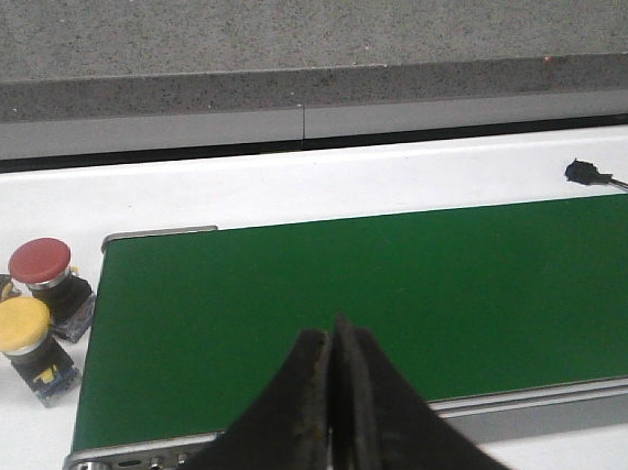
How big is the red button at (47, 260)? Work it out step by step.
Physical span ~ 3.7 cm
Edge pixels: (10, 260), (69, 260)
Span in the image = 69 - 10 = 59 px
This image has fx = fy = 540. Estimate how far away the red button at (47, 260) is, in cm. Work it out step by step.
Depth = focal length * physical span / span in the image = 540 * 3.7 / 59 = 33.9 cm
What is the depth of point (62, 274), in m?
0.36
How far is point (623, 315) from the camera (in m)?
0.35
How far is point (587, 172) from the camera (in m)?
0.54
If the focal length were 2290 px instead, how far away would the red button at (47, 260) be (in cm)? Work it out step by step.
Depth = focal length * physical span / span in the image = 2290 * 3.7 / 59 = 143.6 cm
